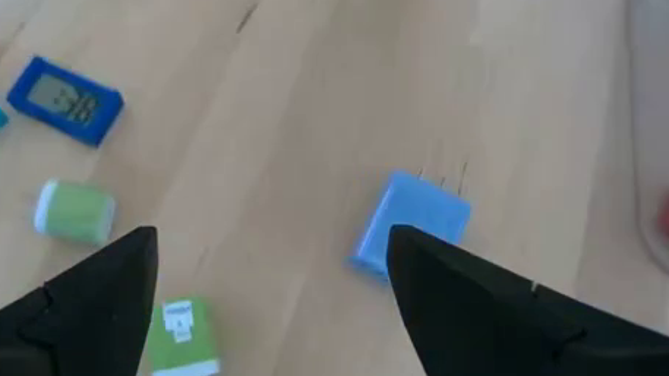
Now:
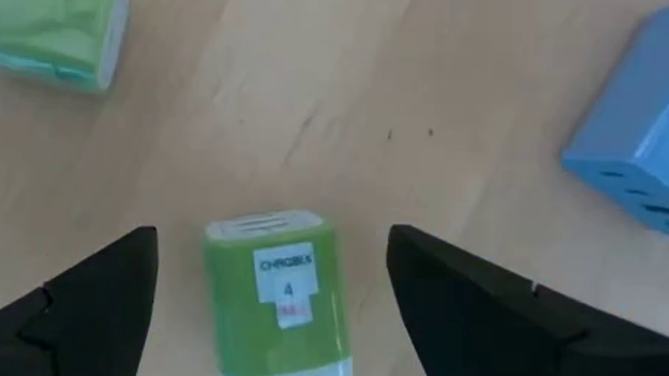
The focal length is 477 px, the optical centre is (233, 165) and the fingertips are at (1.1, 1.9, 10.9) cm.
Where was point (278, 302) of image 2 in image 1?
[175, 329]
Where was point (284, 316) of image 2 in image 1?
[178, 337]
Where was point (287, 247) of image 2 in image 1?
[178, 302]
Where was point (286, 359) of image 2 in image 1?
[180, 358]
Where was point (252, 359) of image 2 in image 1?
[162, 359]
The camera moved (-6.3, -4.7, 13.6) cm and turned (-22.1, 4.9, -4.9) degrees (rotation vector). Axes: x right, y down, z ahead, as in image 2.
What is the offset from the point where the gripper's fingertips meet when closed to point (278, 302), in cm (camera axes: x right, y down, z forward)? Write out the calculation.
Same point in image 1: (175, 329)
Lens distortion: small
Corrected for the turn = (175, 329) rotated by (22.1, -4.9, 4.9) degrees = (131, 133)
Parallax in y = 133 - 302 = -169 px
Pixels from centre = 133 - 165 = -32 px
Depth = (focal length * move down - pixels from centre * move ahead) / parallax = (477 * (-4.7) - (-32) * 13.6) / (-169) = (-2241.9 - (-435.2)) / (-169) = -1806.7 / (-169) = 10.7 cm
Right of the camera = (x - centre x) * depth / focal length = (278 - 233) * 10.7 / 477 = 1.0 cm
Down from the camera = (y - centre y) * depth / focal length = (302 - 165) * 10.7 / 477 = 3.1 cm
Offset = (right, down, depth) - fingertips = (1.0, 3.1, 10.7) - (1.1, 1.9, 10.9) = (-0.1, 1.2, -0.2) cm
Between the fingers? maybe
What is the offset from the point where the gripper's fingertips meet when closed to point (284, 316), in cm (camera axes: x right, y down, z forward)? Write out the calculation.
Same point in image 1: (178, 337)
Lens distortion: small
Corrected for the turn = (178, 337) rotated by (22.1, -4.9, 4.9) degrees = (134, 140)
Parallax in y = 140 - 316 = -176 px
Pixels from centre = 140 - 165 = -25 px
Depth = (focal length * move down - pixels from centre * move ahead) / parallax = (477 * (-4.7) - (-25) * 13.6) / (-176) = (-2241.9 - (-340)) / (-176) = -1901.9 / (-176) = 10.8 cm
Right of the camera = (x - centre x) * depth / focal length = (284 - 233) * 10.8 / 477 = 1.2 cm
Down from the camera = (y - centre y) * depth / focal length = (316 - 165) * 10.8 / 477 = 3.4 cm
Offset = (right, down, depth) - fingertips = (1.2, 3.4, 10.8) - (1.1, 1.9, 10.9) = (0.1, 1.5, -0.1) cm
Between the fingers? maybe
